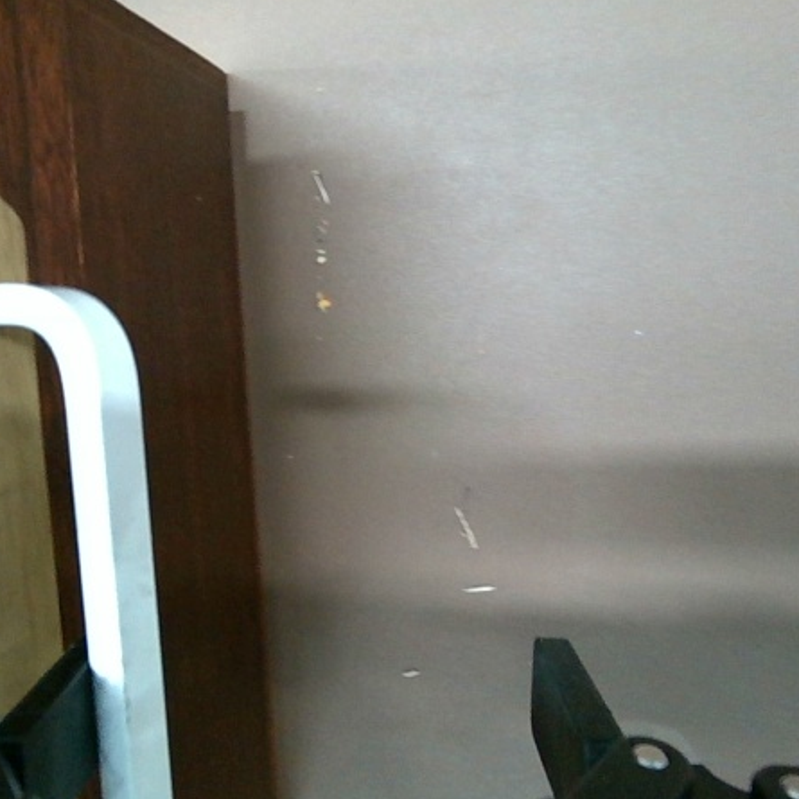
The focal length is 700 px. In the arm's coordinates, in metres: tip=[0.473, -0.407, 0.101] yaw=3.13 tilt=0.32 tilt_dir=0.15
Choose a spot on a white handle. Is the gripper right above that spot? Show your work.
White handle: at (83, 333)
Where the gripper would land: (436, 511)
Error right in the picture ≈ -0.031 m
Error up in the picture ≈ 0.078 m
Picture right, in the arm's axes = (cos(yaw), sin(yaw)) = (cos(3.13), sin(3.13)) = (-1.000, 0.012)
Picture up, in the arm's axes = (-sin(yaw), cos(yaw)) = (-0.012, -1.000)
Move = error right × picture right + error up × picture up = -0.031 × (-1.000, 0.012) + 0.078 × (-0.012, -1.000) = (0.030, -0.078) m
Target = tip + move = (0.473, -0.407) + (0.030, -0.078) = (0.503, -0.485) m
Length of the move = √(0.030² + (-0.078)²) = 0.084 m
Lined up (within 0.02 m)? 0.084 ≥ 0.02, so no
